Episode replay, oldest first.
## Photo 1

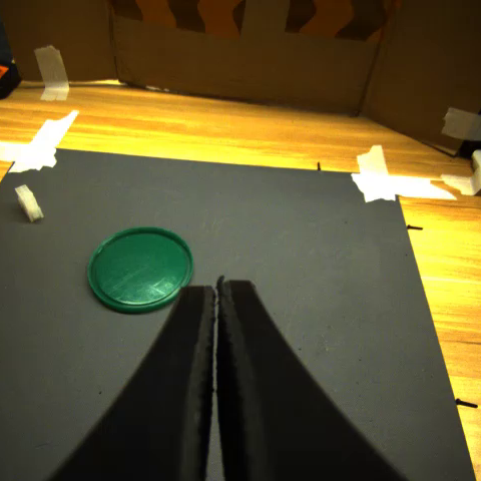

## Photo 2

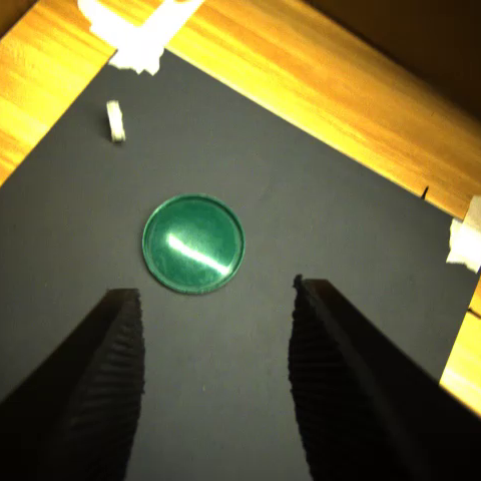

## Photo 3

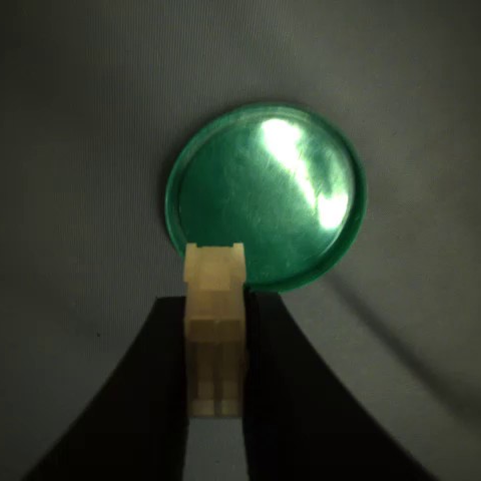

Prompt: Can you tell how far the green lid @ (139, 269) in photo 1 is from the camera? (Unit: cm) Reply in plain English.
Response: Seen from the camera, the green lid @ (139, 269) in photo 1 lies at a depth of 42.8 cm.

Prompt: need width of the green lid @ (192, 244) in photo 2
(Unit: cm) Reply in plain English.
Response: The width across the green lid @ (192, 244) in photo 2 works out to 6.7 cm.

